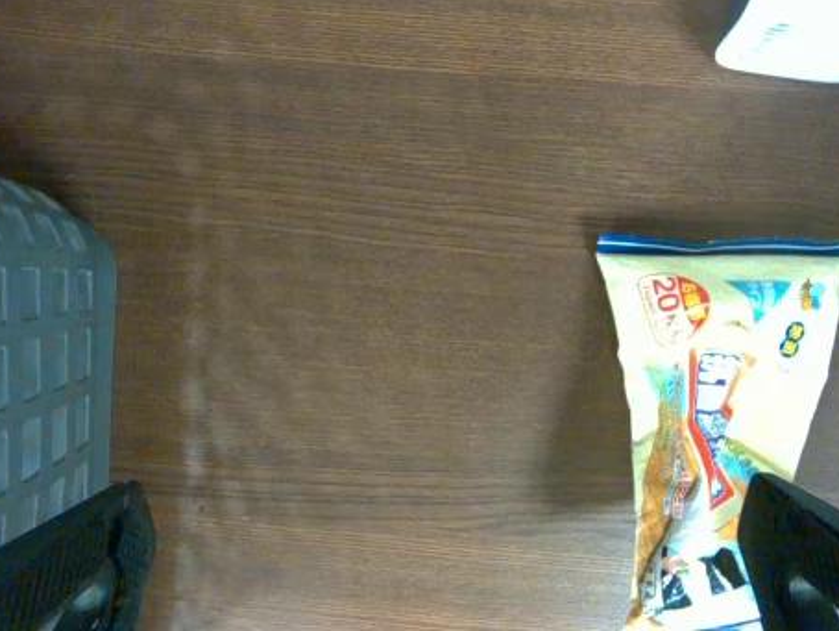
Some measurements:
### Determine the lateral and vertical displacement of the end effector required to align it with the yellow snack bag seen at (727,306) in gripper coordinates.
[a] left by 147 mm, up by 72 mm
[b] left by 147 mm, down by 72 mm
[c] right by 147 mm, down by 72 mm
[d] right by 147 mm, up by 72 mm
c

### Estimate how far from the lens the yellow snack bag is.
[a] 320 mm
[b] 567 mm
a

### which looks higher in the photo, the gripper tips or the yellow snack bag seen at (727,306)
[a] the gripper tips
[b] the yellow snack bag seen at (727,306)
b

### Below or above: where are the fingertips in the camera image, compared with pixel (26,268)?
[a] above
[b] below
b

